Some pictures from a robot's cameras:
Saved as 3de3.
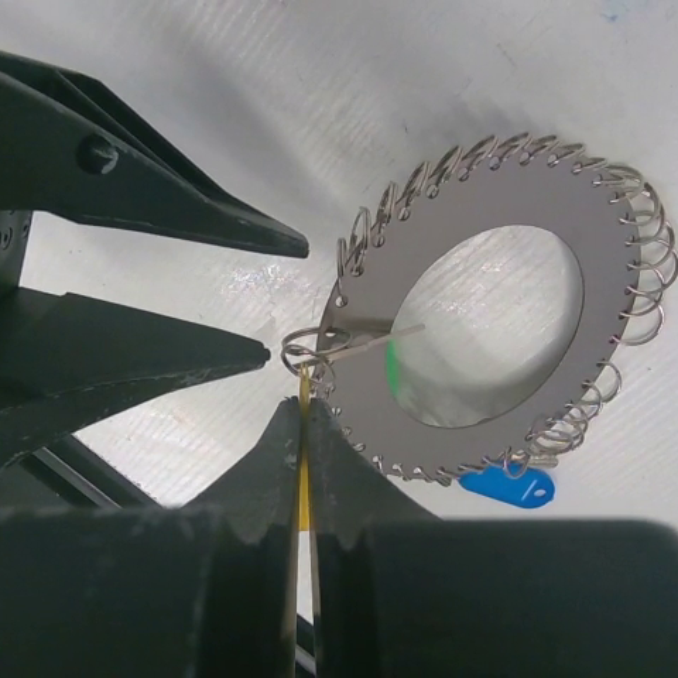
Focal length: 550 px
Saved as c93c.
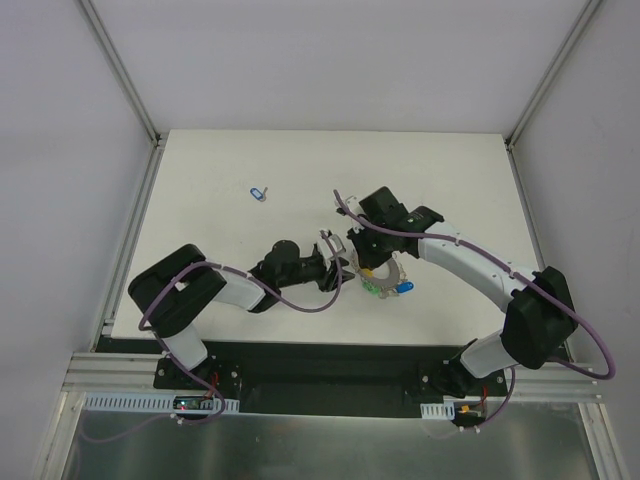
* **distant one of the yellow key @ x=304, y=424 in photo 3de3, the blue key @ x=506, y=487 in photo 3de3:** The blue key
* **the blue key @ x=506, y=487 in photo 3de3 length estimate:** 0.05 m
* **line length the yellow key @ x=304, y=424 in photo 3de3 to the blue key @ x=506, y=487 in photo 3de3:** 0.19 m
